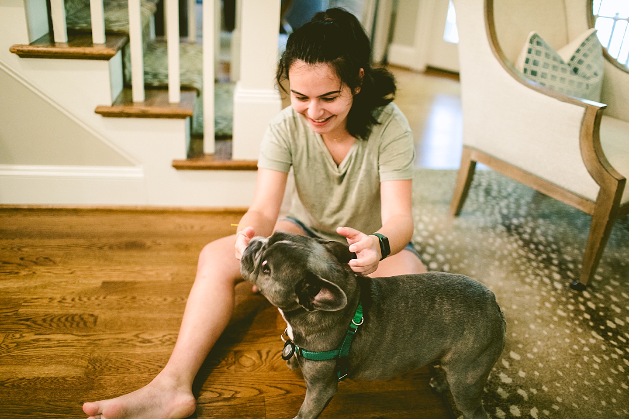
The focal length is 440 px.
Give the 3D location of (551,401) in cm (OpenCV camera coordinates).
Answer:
(72, 58, 134)

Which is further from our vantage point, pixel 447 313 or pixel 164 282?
pixel 164 282

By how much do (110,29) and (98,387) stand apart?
1.74 metres

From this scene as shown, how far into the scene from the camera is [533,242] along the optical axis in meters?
2.18

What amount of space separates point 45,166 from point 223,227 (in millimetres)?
881

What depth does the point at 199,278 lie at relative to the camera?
1.41 m

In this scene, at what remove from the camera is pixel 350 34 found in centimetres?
118

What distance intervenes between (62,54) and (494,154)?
6.45ft

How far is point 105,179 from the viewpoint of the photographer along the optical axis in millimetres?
2109

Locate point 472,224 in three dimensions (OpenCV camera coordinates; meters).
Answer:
(0.82, 0.08, 2.30)

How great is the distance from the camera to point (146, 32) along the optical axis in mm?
2574

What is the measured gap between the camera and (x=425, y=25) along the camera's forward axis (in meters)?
5.09

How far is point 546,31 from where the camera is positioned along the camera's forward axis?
7.55 ft

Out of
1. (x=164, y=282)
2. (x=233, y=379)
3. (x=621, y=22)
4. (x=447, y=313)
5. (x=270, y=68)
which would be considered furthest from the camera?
(x=621, y=22)

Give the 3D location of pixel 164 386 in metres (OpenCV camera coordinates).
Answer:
(-0.40, 0.47, 1.16)

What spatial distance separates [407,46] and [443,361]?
4.93 meters

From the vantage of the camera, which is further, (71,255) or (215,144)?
(215,144)

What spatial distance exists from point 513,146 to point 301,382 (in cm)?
141

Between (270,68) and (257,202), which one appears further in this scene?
(270,68)

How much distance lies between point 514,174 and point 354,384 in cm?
129

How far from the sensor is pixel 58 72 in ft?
6.16

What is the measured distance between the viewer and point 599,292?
1856 millimetres

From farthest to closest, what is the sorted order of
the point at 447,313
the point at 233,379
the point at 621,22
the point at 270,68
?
the point at 621,22 > the point at 270,68 > the point at 233,379 > the point at 447,313
